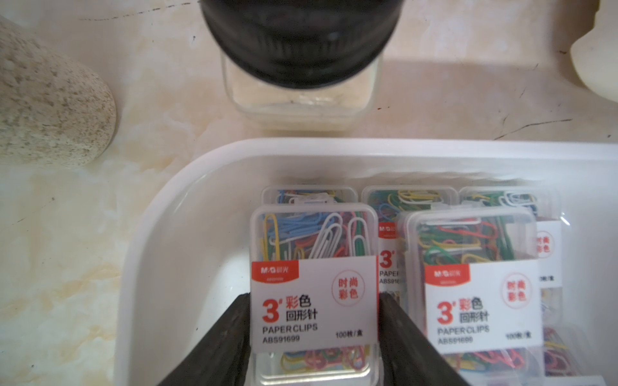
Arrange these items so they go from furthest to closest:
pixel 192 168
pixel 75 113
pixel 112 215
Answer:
pixel 112 215 > pixel 75 113 > pixel 192 168

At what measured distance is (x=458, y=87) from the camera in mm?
136

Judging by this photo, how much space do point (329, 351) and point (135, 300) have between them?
0.069 metres

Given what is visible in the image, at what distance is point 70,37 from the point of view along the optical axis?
0.132 m

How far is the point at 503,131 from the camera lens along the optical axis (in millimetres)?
134

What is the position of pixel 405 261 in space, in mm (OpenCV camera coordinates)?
(42, 31, 97)

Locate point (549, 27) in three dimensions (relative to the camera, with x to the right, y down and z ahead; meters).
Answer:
(0.158, -0.098, 0.141)

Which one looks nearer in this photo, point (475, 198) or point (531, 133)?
point (475, 198)

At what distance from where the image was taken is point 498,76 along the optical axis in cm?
13.7

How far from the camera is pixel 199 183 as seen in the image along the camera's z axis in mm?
73

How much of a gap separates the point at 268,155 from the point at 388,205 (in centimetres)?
6.5

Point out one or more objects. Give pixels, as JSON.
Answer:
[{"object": "black lid", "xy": [301, 48]}]

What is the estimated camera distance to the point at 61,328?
128 millimetres

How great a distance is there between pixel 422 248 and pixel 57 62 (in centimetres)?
18.2

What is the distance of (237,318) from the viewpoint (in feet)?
0.258

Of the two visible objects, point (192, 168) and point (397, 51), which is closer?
point (192, 168)

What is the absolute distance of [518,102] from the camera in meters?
0.135

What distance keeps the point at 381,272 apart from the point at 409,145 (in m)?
0.060
